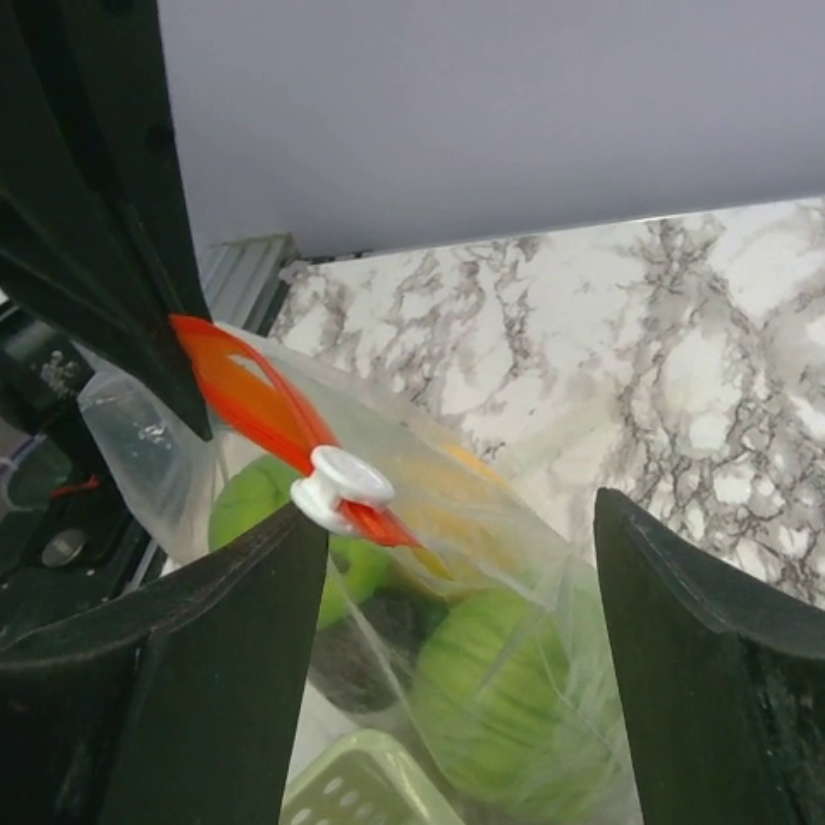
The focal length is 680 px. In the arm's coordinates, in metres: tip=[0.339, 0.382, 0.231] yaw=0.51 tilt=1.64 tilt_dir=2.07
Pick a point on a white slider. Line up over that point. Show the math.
White slider: pixel (341, 476)
Going straight down, the gripper lands at: (552, 787)
Gap right in the picture ≈ -0.017 m
Gap up in the picture ≈ -0.011 m, after correcting for the viewing angle (in raw pixels, the point is above the landing spot)
Picture right, in the arm's axes = (cos(yaw), sin(yaw)) = (cos(0.51), sin(0.51)) = (0.873, 0.488)
Picture up, in the arm's axes = (-sin(yaw), cos(yaw)) = (-0.488, 0.873)
Move = gap right × picture right + gap up × picture up = -0.017 × (0.873, 0.488) + (-0.011) × (-0.488, 0.873) = (-0.009, -0.018) m
Target = tip + move = (0.339, 0.382) + (-0.009, -0.018) = (0.330, 0.364) m
Distance to move = √((-0.009)² + (-0.018)²) = 0.02012 m
Lined up before moving (within 0.02 m)? 0.02012 ≥ 0.02, so no
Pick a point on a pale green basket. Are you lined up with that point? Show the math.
Pale green basket: pixel (365, 781)
Going straight down, the gripper lands at: (552, 787)
Gap right in the picture ≈ -0.067 m
Gap up in the picture ≈ -0.011 m
Picture right, in the arm's axes = (cos(yaw), sin(yaw)) = (cos(0.51), sin(0.51)) = (0.873, 0.488)
Picture up, in the arm's axes = (-sin(yaw), cos(yaw)) = (-0.488, 0.873)
Move = gap right × picture right + gap up × picture up = -0.067 × (0.873, 0.488) + (-0.011) × (-0.488, 0.873) = (-0.053, -0.042) m
Target = tip + move = (0.339, 0.382) + (-0.053, -0.042) = (0.286, 0.340) m
Distance to move = √((-0.053)² + (-0.042)²) = 0.068 m
Lined up (within 0.02 m)? 0.068 ≥ 0.02, so no
